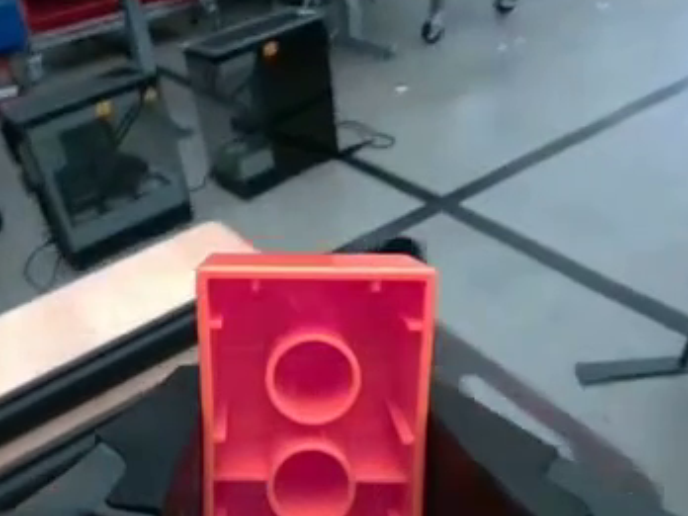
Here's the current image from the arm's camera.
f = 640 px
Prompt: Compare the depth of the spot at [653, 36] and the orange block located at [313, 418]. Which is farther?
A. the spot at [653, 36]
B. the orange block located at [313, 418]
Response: A

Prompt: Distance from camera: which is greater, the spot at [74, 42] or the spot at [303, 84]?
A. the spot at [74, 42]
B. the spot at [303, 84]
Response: A

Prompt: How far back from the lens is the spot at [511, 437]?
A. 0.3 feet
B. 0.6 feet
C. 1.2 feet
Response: A

